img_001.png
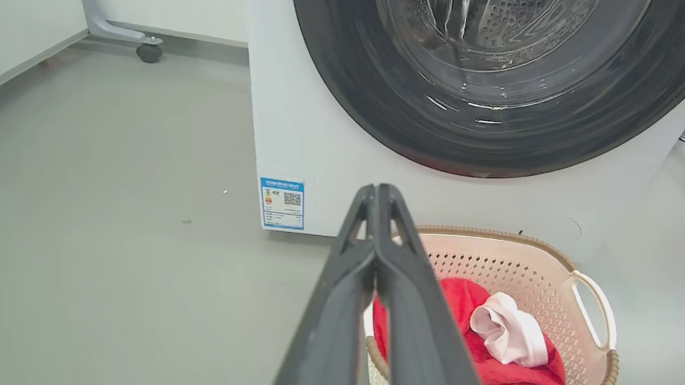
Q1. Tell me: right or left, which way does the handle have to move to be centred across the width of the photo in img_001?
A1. left

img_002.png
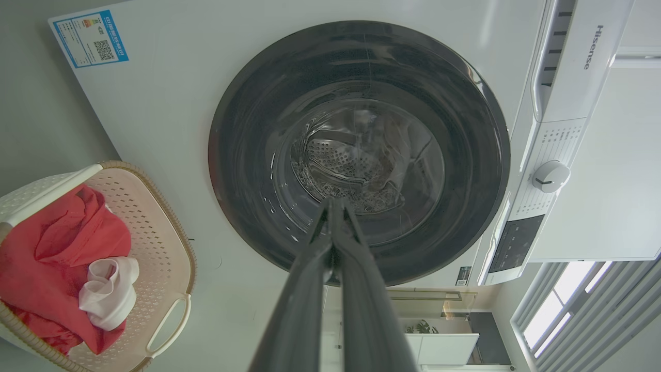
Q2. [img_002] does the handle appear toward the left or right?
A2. left

